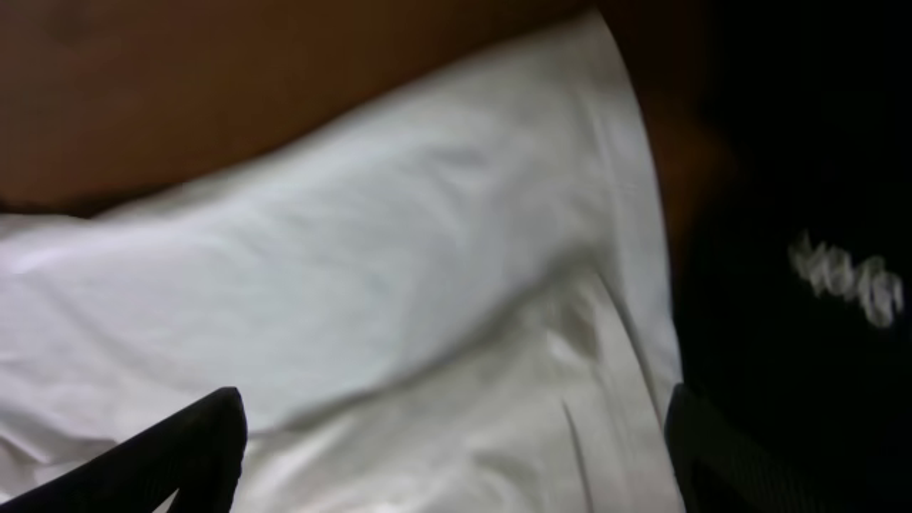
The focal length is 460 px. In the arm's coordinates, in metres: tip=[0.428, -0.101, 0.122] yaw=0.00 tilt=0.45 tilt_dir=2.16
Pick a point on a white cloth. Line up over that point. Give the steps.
White cloth: at (289, 282)
Where the gripper would land: (525, 312)
Offset right in the image ≈ -0.132 m
Offset up in the image ≈ 0.009 m
Image right, in the arm's axes = (cos(yaw), sin(yaw)) = (cos(0.00), sin(0.00)) = (1.000, 0.000)
Image up, in the arm's axes = (-sin(yaw), cos(yaw)) = (0.000, 1.000)
Move = offset right * image right + offset up * image up = -0.132 * (1.000, 0.000) + 0.009 * (0.000, 1.000) = (-0.132, 0.009) m
New position = tip + move = (0.428, -0.101) + (-0.132, 0.009) = (0.296, -0.092) m
Distance to move = sqrt((-0.132)^2 + 0.009^2) = 0.132 m
Lined up to begin with (within 0.02 m)? 0.132 >= 0.02, so no
